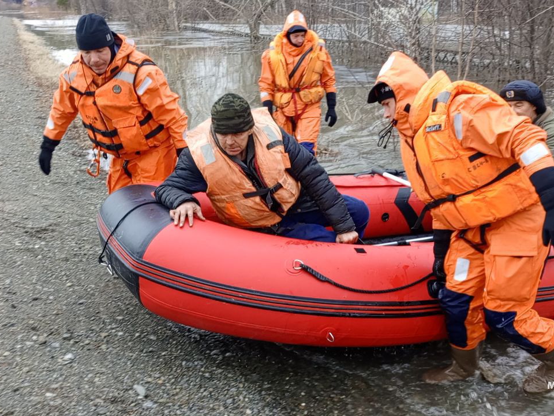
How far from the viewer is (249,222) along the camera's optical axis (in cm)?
317

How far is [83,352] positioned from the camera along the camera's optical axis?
3037 millimetres

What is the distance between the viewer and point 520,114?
3350 millimetres

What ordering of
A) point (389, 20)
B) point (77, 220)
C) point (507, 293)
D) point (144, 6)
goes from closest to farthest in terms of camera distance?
point (507, 293)
point (77, 220)
point (389, 20)
point (144, 6)

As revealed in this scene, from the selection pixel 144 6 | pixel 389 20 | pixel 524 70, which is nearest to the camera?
pixel 389 20

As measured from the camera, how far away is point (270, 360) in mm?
2999

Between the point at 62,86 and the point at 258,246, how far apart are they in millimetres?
1731

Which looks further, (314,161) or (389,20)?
(389,20)

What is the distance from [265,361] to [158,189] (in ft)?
3.68

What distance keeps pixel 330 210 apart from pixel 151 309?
1.09m

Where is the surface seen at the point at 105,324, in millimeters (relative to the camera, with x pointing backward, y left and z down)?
(-3306, 1003, 680)

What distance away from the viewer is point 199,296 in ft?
9.14

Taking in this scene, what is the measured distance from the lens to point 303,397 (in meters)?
2.69

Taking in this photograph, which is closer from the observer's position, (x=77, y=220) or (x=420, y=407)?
(x=420, y=407)

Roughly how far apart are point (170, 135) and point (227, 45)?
45.4 ft

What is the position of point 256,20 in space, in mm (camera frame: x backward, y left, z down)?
(-14632, 531, -4876)

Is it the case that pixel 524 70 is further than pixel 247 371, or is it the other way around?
pixel 524 70

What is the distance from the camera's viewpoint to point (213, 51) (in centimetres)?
1568

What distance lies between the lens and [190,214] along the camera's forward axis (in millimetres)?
2989

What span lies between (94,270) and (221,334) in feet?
4.34

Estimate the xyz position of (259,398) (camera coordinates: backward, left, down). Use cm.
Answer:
(-268, 8, 91)

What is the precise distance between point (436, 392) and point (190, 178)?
5.52ft

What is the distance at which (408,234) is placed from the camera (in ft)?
13.5
